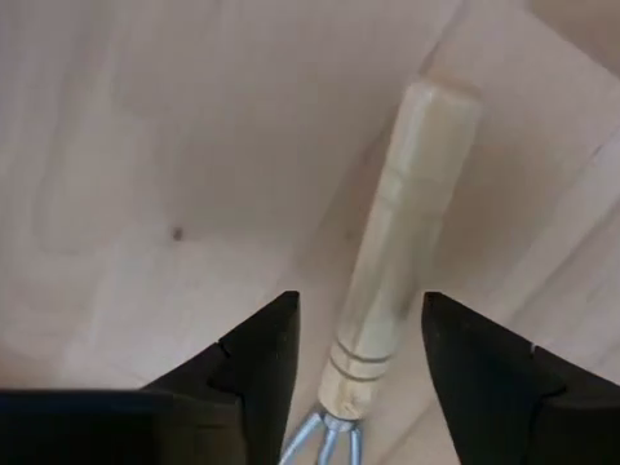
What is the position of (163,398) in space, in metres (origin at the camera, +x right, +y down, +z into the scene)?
(-0.012, 0.014, 0.035)

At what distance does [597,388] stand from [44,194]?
0.137 m

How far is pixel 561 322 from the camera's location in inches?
4.67

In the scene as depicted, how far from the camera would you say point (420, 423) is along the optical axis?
5.40 inches

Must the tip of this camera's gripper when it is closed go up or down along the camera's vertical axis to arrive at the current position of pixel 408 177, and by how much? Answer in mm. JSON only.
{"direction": "up", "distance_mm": 34}

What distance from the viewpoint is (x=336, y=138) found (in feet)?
0.349

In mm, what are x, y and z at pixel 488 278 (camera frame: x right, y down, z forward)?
(50, 13, 116)

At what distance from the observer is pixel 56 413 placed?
0.035 metres

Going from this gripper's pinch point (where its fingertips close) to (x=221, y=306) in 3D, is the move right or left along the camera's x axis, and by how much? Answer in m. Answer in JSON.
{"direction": "left", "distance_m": 0.040}

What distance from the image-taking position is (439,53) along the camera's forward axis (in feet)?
0.317

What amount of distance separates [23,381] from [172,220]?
8.8cm

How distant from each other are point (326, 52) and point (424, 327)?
7.2 centimetres

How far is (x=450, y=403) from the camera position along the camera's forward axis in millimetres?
87

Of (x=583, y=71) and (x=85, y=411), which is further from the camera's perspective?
(x=583, y=71)

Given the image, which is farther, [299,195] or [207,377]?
[299,195]

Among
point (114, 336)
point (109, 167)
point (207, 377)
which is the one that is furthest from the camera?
point (114, 336)

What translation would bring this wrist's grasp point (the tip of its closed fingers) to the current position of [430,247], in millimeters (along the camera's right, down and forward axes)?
(19, -16, 1)

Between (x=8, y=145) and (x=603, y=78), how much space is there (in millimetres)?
153

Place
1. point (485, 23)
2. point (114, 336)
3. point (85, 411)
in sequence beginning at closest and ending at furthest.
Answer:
point (85, 411)
point (485, 23)
point (114, 336)

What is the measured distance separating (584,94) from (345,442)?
126mm

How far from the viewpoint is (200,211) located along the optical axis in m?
0.118

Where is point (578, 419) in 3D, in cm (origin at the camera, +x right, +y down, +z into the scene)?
(3.3, 2.3, 5.0)

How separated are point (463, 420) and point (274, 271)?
2.49 inches

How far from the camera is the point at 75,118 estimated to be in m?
0.111

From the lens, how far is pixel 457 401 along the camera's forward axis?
83mm

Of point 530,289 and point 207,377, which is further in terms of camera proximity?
point 530,289

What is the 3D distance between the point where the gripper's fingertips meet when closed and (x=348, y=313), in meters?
0.011
